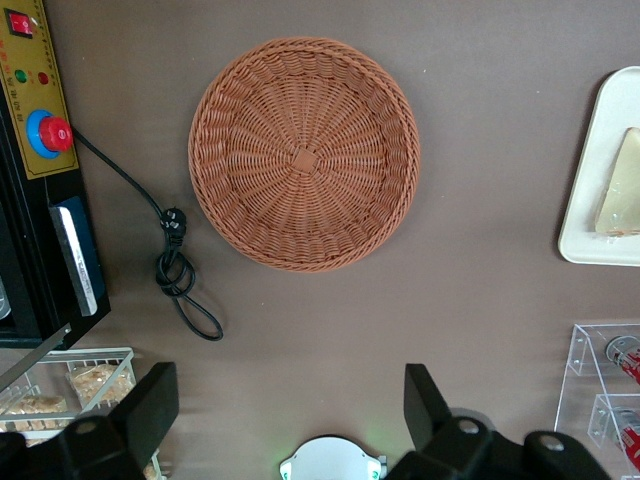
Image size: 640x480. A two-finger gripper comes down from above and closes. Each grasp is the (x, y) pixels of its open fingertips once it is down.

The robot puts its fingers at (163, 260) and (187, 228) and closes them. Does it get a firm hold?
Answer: No

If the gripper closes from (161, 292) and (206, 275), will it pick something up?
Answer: Yes

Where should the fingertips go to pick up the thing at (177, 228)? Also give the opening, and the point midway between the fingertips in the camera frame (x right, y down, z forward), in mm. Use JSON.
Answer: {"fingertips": [[153, 256], [197, 290]], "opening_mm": 83, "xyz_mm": [-228, 44, 600]}

